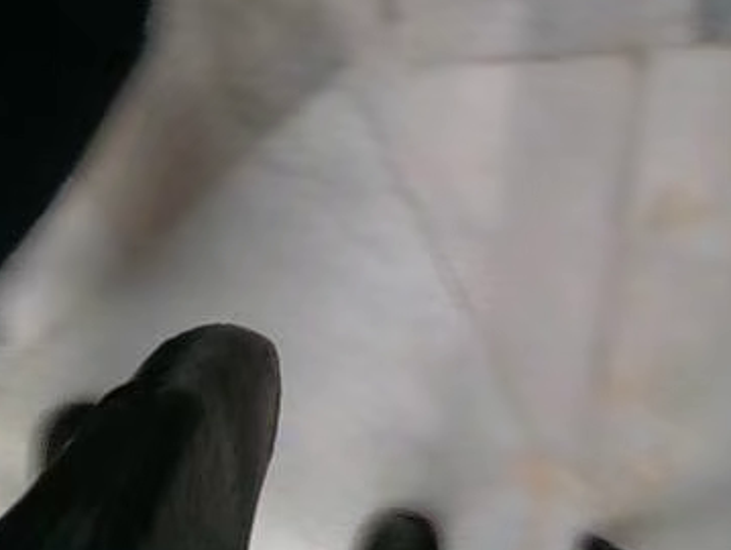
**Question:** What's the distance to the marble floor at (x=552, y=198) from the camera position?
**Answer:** 0.625 metres

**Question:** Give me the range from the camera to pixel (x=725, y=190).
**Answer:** 0.613 metres

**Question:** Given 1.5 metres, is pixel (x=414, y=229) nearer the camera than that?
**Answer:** yep

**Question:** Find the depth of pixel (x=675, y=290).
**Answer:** 0.615 metres

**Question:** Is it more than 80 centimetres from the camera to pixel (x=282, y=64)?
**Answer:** nope

